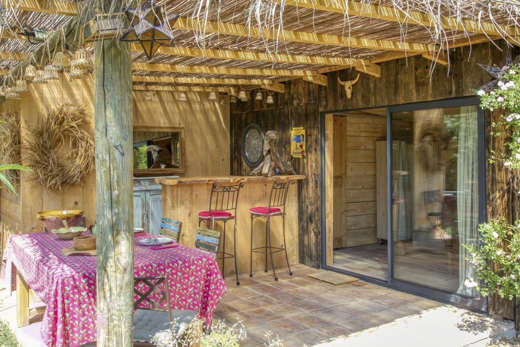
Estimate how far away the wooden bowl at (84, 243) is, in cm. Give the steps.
Opposite edges: (72, 243), (96, 242)
Real size ≈ 16.5 cm
Size in pixels = √((96 - 72)² + (243 - 242)²) = 24 px
Focal length ≈ 480 px
Distance = focal length · real size / size in pixels = 480 · 16.5 / 24 = 330.0 cm
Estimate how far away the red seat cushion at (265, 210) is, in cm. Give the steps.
Opposite edges: (249, 210), (281, 211)
Real size ≈ 37.3 cm
Size in pixels = √((281 - 249)² + (211 - 210)²) = 32 px
Distance = focal length · real size / size in pixels = 480 · 37.3 / 32 = 559.5 cm
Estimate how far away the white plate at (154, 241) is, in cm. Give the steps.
Opposite edges: (138, 243), (173, 239)
Real size ≈ 26.8 cm
Size in pixels = √((173 - 138)² + (243 - 239)²) = 35 px
Distance = focal length · real size / size in pixels = 480 · 26.8 / 35 = 367.5 cm
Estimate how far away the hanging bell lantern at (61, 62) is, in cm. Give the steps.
Opposite edges: (60, 51), (60, 70)
Real size ≈ 13.7 cm
Size in pixels = 70 - 51 = 19 px
Distance = focal length · real size / size in pixels = 480 · 13.7 / 19 = 346.1 cm
